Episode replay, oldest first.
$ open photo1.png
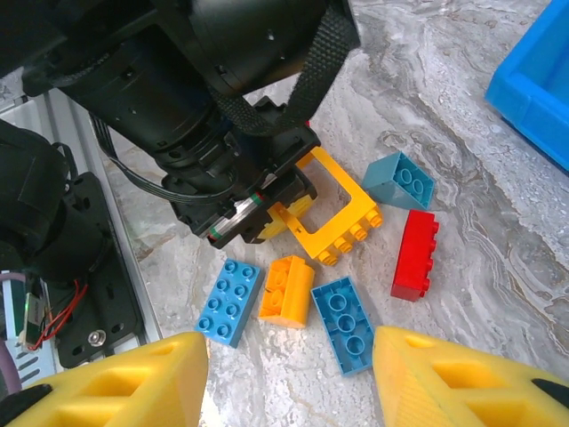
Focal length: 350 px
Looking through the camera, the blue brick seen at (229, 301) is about 27.3 cm away.
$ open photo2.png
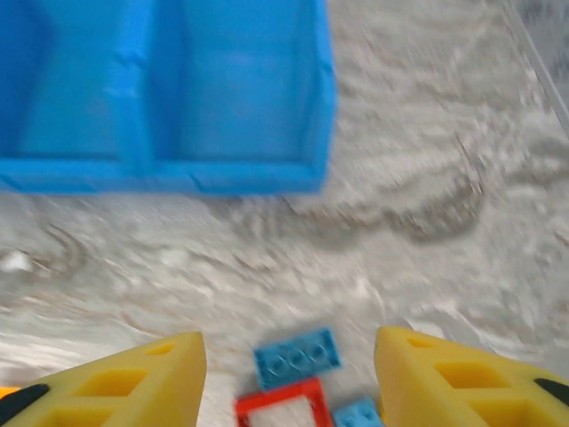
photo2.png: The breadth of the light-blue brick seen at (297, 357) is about 3.1 cm.
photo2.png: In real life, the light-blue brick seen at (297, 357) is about 6.3 cm long.
